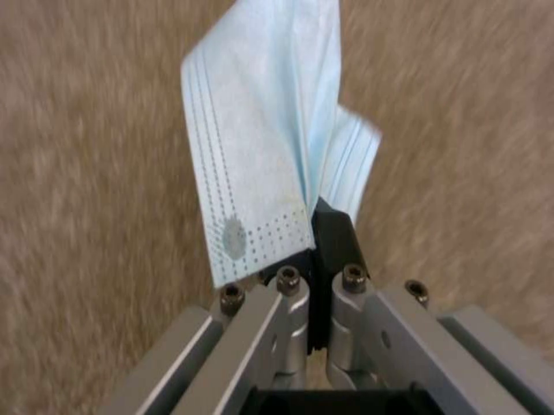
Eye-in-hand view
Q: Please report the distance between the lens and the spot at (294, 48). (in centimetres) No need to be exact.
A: 14 cm
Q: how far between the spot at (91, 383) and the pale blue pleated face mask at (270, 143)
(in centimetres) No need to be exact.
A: 11 cm
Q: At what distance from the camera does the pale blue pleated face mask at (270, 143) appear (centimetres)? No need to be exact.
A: 13 cm
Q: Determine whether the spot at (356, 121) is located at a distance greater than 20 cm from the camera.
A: no
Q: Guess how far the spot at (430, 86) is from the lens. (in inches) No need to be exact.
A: 6 in
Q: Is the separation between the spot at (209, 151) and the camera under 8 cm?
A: no
